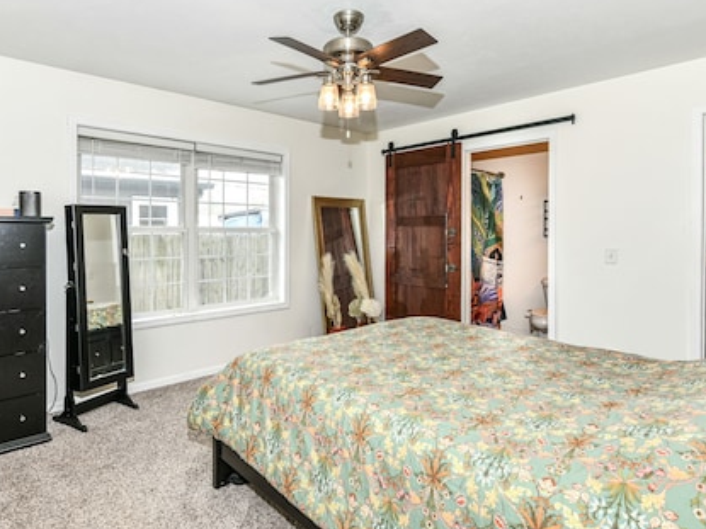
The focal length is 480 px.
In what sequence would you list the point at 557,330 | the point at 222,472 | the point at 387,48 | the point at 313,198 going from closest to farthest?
the point at 387,48, the point at 222,472, the point at 557,330, the point at 313,198

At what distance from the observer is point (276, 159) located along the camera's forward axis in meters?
4.61

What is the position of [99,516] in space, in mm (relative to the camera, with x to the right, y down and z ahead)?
(-1170, 1147, 2172)

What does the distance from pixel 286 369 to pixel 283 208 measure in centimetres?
281

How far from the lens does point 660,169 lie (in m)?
3.59

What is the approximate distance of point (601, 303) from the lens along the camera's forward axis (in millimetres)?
3949

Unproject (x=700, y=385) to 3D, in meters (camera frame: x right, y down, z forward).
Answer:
(1.15, 0.40, 1.75)

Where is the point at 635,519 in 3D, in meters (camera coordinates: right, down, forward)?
(0.63, 0.57, 1.18)

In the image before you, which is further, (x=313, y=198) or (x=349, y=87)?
(x=313, y=198)

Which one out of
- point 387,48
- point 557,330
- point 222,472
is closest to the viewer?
point 387,48

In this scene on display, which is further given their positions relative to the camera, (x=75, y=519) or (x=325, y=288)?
(x=325, y=288)

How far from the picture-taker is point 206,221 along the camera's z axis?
13.7 ft

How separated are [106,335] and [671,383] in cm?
331

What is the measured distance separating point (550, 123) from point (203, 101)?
2956 millimetres

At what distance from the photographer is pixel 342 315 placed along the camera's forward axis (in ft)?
16.9

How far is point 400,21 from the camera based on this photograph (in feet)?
8.29

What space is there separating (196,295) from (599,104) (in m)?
3.65

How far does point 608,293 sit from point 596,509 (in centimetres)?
305

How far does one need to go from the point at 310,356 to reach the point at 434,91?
2636 mm

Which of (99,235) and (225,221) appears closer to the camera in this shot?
(99,235)

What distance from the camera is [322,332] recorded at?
16.8 ft

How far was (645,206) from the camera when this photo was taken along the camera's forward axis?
12.1 feet

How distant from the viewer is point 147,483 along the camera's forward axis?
8.09ft
